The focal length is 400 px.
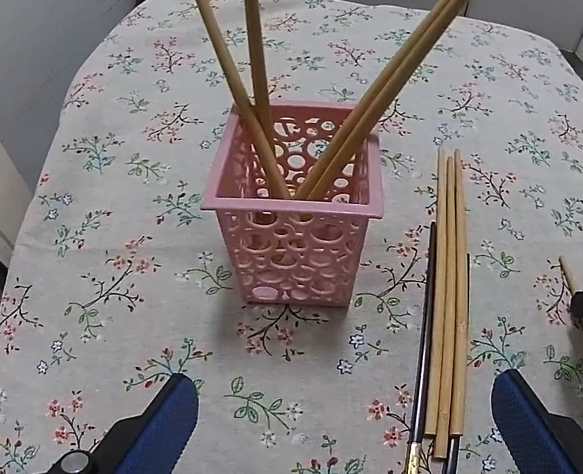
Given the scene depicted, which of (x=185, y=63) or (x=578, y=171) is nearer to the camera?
(x=578, y=171)

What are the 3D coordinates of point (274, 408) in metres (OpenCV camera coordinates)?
(-0.011, 0.094, 0.209)

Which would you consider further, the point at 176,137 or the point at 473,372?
the point at 176,137

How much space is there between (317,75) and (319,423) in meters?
0.322

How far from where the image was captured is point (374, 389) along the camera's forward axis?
21.3 centimetres

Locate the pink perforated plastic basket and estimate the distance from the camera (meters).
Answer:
(296, 224), 0.179 meters

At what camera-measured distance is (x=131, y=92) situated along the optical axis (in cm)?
37.0

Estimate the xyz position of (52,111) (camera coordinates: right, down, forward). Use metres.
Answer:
(-0.364, -0.191, 0.511)

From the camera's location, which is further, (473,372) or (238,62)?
(238,62)

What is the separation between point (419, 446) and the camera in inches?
7.38

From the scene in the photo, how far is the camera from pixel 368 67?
1.293 ft

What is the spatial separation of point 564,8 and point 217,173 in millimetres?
1213

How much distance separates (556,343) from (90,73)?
0.476 m

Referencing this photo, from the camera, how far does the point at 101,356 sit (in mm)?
228

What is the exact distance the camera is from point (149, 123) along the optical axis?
350 mm

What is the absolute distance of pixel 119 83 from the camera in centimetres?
36.9

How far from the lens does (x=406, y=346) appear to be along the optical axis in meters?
0.227

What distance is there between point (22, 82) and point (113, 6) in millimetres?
309
